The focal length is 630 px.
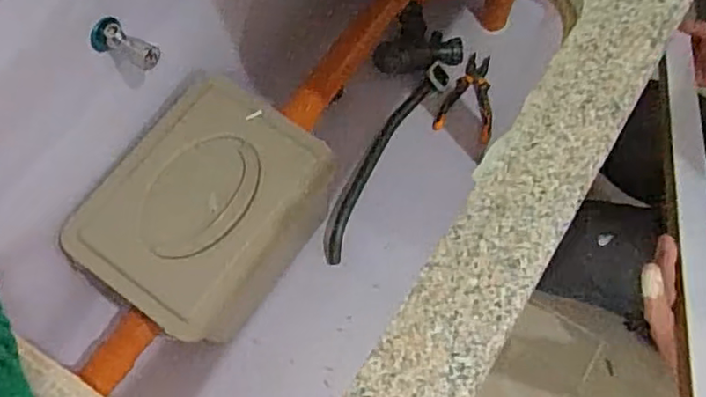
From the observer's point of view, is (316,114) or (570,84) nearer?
(570,84)

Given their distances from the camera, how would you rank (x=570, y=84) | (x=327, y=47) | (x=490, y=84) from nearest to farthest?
(x=570, y=84) → (x=327, y=47) → (x=490, y=84)

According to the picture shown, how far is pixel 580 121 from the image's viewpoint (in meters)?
0.435

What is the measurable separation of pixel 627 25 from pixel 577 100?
73mm

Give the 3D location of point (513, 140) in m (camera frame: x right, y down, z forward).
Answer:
(0.109, -0.040, 0.430)

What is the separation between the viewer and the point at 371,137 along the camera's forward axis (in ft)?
4.045

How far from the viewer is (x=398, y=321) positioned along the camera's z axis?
1.287 feet

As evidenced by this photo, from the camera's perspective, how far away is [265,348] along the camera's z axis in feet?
3.618

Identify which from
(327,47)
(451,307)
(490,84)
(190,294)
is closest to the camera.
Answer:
(451,307)

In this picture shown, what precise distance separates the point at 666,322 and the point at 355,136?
0.744 meters

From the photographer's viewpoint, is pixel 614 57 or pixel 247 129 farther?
pixel 247 129

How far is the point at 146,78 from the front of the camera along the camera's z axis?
0.886 metres

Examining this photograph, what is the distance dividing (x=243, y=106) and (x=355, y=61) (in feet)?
0.817

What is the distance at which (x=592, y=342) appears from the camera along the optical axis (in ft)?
3.983

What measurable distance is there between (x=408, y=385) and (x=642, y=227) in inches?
26.97

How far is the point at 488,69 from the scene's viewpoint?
1.224 m

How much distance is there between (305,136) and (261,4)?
0.208 metres

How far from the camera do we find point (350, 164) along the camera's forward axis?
47.99 inches

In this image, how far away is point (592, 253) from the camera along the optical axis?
0.964 m

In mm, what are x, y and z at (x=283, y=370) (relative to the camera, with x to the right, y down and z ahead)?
(-120, 294, 1083)

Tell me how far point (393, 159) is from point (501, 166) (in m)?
0.795

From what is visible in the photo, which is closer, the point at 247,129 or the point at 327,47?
the point at 247,129

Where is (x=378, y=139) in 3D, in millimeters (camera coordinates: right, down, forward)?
(51, -115, 1231)
